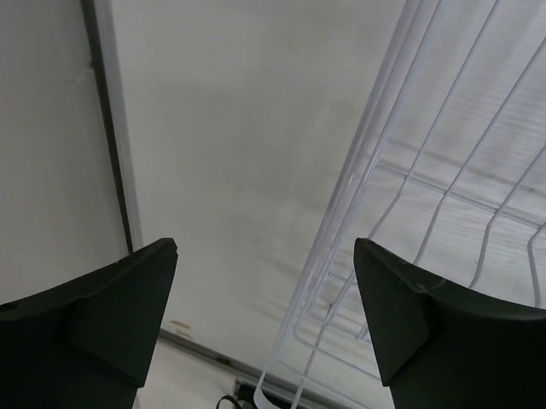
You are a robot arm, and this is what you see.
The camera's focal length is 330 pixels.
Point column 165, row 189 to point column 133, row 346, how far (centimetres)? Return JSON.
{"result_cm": 25.8}
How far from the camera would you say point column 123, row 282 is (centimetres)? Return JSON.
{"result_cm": 10.1}
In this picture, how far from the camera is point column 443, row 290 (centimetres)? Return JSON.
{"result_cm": 8.5}
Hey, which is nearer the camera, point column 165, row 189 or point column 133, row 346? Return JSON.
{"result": "point column 133, row 346"}
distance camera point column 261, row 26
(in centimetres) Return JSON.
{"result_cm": 23.5}
